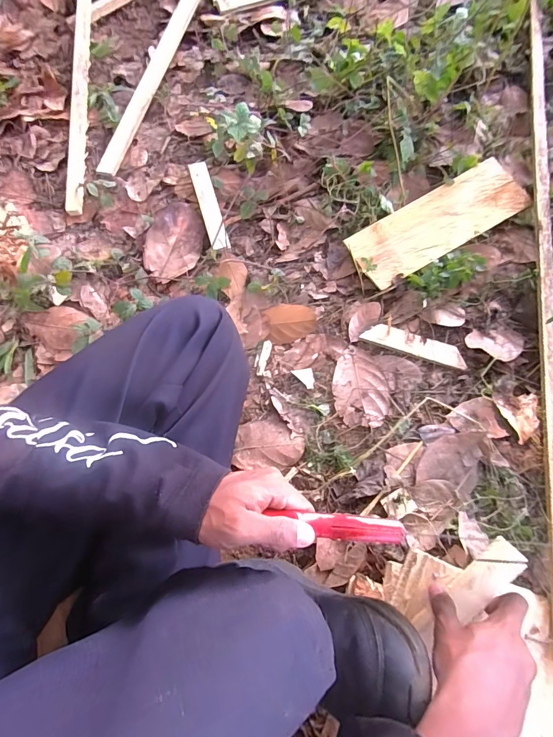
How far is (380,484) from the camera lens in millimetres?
518

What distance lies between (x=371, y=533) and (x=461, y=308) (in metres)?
0.42

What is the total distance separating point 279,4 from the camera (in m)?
0.87

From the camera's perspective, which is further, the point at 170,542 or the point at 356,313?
the point at 356,313

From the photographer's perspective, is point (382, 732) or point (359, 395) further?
point (359, 395)

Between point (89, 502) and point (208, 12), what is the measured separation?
110.3cm

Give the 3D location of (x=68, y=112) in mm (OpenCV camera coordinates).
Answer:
(-421, -518, 775)

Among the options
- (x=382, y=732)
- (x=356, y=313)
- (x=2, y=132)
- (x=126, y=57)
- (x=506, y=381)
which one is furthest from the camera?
(x=126, y=57)

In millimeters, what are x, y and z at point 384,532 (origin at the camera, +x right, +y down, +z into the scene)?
(87, 132, 308)

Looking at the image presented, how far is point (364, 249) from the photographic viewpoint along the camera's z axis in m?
0.64

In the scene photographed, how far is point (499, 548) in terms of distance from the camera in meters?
0.40

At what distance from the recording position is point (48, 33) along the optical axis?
0.86 meters

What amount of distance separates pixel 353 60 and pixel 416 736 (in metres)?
0.93

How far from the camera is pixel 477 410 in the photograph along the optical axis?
0.54m

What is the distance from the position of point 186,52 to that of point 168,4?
19.7cm

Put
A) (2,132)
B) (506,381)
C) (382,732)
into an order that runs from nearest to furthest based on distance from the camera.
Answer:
(382,732) < (506,381) < (2,132)

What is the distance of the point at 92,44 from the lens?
33.31 inches

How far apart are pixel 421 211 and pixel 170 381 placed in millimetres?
518

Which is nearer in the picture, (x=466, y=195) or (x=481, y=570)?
(x=481, y=570)

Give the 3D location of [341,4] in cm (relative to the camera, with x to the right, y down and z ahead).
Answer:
(14.8, -83.2, 87.4)

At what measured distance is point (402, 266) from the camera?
62.6 cm

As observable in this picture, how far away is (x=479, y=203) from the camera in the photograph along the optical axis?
2.130ft

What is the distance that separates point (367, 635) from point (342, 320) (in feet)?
1.40
